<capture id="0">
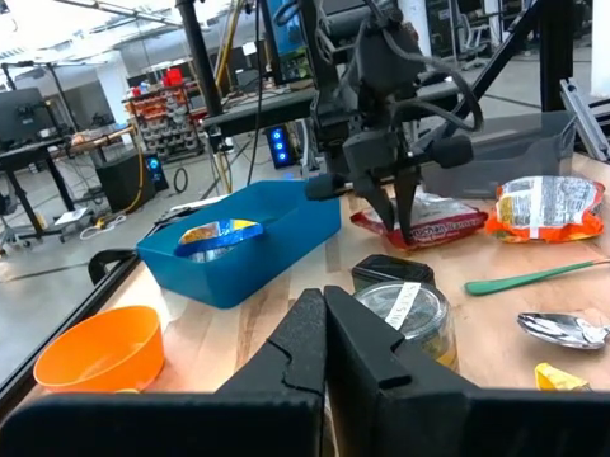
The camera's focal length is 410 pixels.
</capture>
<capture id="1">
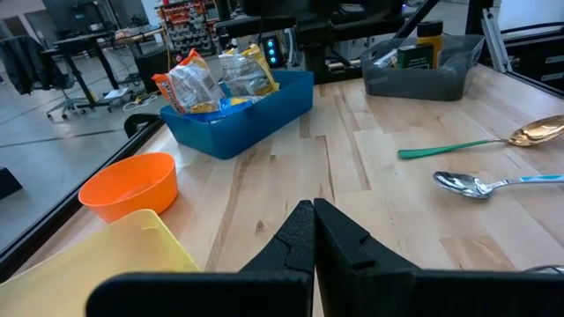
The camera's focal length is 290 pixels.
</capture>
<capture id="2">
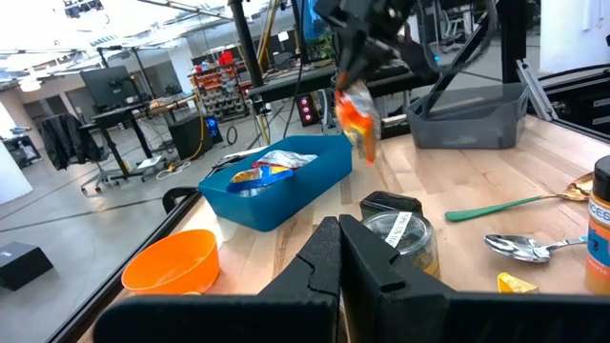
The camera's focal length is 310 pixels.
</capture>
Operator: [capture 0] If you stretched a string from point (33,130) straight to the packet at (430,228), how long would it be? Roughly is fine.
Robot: Best guess: 4.3 m.
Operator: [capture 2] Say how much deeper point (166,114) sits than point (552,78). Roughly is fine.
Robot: Point (166,114) is 3.8 m farther back.
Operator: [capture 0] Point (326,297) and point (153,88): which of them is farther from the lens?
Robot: That would be point (153,88).
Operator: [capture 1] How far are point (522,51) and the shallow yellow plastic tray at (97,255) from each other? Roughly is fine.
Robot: It's about 0.9 m.
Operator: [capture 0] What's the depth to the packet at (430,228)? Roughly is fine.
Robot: Its depth is about 0.5 m.
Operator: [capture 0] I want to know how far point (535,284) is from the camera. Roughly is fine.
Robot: About 0.4 m.
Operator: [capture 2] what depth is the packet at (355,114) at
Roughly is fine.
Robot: Depth: 0.4 m.
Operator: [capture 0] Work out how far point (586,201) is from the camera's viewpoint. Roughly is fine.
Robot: It's about 0.4 m away.
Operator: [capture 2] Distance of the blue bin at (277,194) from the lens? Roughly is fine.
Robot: Around 0.5 m.
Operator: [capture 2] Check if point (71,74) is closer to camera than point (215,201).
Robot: nope
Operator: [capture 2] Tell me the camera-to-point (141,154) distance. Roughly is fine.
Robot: That's 4.7 m.
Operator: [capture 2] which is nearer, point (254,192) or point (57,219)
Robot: Looks like point (254,192).
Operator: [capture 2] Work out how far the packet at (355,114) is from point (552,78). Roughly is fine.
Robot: It comes to 0.6 m.
